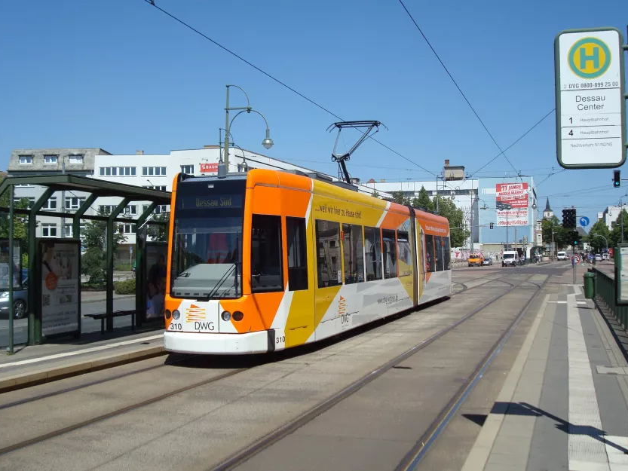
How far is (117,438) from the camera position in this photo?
6404 millimetres

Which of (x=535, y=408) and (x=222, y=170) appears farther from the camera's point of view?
(x=222, y=170)

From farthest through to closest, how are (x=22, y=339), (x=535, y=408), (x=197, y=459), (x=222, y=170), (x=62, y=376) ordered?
(x=22, y=339), (x=222, y=170), (x=62, y=376), (x=535, y=408), (x=197, y=459)

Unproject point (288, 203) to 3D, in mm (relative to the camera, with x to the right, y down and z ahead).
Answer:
(-458, -566, 11146)

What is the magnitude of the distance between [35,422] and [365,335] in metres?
9.09

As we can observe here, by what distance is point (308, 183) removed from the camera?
1199 cm

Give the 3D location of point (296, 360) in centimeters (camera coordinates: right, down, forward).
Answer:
(-32, 229, 1137)

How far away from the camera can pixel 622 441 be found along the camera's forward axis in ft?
19.7

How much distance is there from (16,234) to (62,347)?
25768mm

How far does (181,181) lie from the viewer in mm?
11127

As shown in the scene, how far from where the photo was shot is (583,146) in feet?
19.2

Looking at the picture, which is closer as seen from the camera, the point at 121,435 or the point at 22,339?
the point at 121,435

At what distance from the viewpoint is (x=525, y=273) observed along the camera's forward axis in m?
58.0

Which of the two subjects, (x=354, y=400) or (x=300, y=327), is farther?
(x=300, y=327)

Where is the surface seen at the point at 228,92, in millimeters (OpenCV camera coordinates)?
(-3412, -5688, 24755)

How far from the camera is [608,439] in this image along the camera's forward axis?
6.09 metres

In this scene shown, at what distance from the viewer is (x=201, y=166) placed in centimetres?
7226

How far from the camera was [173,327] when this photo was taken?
34.4 feet

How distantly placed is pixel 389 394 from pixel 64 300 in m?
7.80

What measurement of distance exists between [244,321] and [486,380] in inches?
154

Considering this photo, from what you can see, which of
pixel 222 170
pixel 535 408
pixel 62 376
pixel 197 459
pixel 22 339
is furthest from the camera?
pixel 22 339

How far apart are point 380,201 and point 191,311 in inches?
295

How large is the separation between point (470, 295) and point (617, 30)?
24.2m
